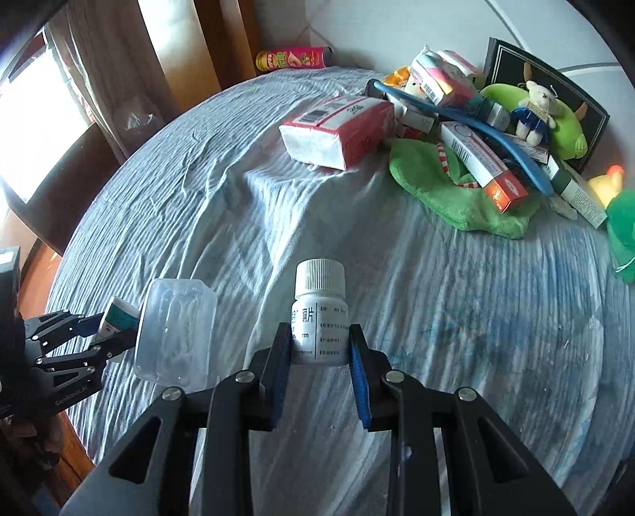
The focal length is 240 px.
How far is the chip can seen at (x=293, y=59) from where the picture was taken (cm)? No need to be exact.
That's 46 cm.

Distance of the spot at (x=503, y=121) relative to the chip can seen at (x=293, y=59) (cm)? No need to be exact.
Roughly 52 cm.

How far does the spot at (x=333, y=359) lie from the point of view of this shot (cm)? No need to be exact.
The spot at (x=333, y=359) sits about 10 cm away.

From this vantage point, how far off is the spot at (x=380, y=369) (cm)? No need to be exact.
It's 8 cm away.

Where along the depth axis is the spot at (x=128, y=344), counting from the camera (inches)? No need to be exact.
Looks like 6 in.

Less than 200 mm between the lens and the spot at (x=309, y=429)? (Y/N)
Y

